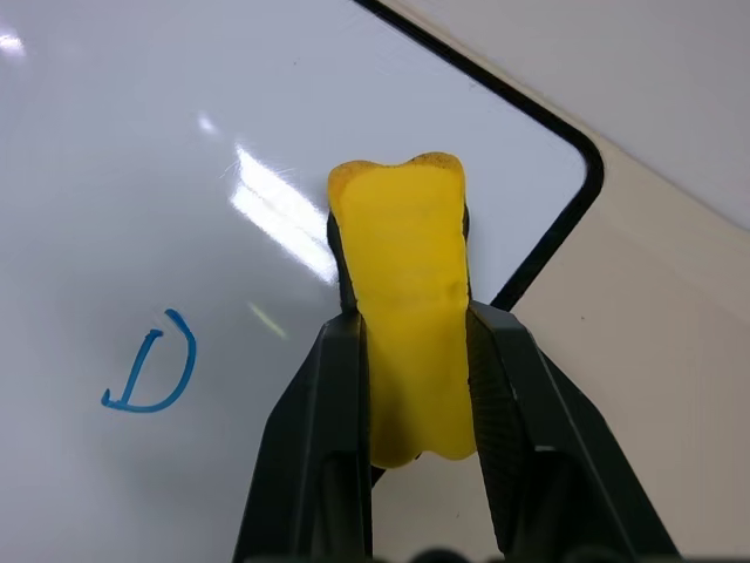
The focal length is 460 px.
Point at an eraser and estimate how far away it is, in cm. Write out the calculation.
Location: (406, 317)
Edges: (394, 165), (426, 451)
Size in pixels = sqrt((426 - 394)^2 + (451 - 165)^2) = 288 px
Physical size ≈ 6.2 cm
Distance from the camera = focal length * physical size / size in pixels = 460 * 6.2 / 288 = 9.9 cm
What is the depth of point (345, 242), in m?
0.102
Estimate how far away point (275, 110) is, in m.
0.140
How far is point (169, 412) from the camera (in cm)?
12.7
